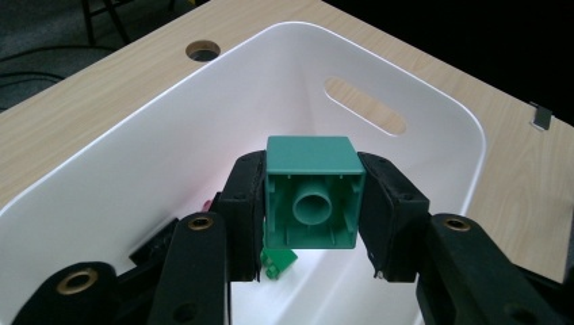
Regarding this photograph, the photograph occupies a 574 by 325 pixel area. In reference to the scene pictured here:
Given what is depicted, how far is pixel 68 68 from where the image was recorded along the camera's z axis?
4.042 ft

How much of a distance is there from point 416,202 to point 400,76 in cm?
17.9

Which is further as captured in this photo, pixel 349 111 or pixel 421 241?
pixel 349 111

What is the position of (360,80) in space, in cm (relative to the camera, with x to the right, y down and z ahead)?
(6.2, -6.9, 24.8)

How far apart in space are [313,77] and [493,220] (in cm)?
26.3

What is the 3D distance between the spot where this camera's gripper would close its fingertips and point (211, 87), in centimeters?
13.8

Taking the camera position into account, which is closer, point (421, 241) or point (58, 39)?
point (421, 241)

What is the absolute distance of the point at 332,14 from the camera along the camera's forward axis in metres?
0.52

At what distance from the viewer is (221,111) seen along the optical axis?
24.5 cm

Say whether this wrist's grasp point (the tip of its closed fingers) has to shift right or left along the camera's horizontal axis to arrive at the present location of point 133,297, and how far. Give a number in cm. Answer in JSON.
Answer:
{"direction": "left", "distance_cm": 4.3}

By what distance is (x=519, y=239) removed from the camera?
325mm

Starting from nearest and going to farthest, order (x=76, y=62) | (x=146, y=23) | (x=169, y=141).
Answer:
1. (x=169, y=141)
2. (x=76, y=62)
3. (x=146, y=23)

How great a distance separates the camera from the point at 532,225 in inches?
13.21

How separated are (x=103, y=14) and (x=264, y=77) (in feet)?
5.17

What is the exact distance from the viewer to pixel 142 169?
20.4cm

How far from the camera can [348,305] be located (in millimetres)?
243

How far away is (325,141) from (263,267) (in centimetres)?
20.8

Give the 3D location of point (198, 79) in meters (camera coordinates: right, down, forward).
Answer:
(-0.060, -0.057, 0.200)

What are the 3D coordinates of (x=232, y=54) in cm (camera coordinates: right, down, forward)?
(-4.0, -7.8, 21.2)

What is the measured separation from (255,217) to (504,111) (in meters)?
0.50

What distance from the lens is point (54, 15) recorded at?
1388 millimetres

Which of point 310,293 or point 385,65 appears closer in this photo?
point 385,65

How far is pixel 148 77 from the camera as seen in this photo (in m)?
0.39

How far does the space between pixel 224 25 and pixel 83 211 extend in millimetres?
384

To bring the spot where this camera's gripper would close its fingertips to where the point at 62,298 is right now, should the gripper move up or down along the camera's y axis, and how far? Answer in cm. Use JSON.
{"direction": "down", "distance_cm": 1.6}

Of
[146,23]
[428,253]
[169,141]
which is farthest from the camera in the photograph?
[146,23]

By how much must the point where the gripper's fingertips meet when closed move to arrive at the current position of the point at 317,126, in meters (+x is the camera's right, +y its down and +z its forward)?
(0.023, -0.046, 0.202)
